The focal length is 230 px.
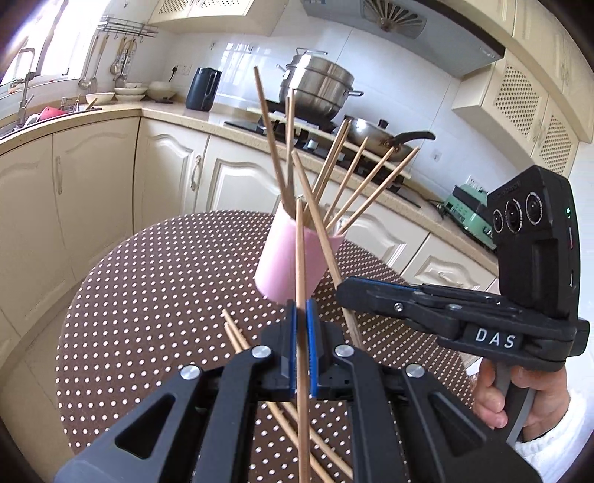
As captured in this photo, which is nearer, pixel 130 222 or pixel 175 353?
pixel 175 353

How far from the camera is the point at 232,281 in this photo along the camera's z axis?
0.27m

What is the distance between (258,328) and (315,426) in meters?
0.12

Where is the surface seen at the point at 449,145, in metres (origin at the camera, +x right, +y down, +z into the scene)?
(0.790, -0.543, 0.923)

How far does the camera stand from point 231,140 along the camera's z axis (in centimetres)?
65.4

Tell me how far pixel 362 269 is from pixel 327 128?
0.57 m

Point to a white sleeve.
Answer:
(550,438)

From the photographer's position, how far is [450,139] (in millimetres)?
908

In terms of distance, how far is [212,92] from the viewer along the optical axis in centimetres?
83.3

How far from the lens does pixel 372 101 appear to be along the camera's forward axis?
36.85 inches

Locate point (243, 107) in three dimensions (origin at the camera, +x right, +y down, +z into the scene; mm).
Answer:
(-317, -808, 1103)

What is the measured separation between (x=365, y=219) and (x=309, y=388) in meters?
0.64

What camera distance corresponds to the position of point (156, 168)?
766 millimetres

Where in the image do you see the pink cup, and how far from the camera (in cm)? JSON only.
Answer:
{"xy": [282, 256], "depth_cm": 23.5}

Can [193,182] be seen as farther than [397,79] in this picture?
No

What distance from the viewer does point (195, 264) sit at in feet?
0.88

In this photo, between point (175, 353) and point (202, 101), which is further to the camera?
point (202, 101)

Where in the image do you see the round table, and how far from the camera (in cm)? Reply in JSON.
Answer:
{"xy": [148, 297], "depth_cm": 19.9}

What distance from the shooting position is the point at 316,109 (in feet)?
2.43

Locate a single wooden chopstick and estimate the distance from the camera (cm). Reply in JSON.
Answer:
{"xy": [301, 282], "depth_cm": 13.5}

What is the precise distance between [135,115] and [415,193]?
1292mm
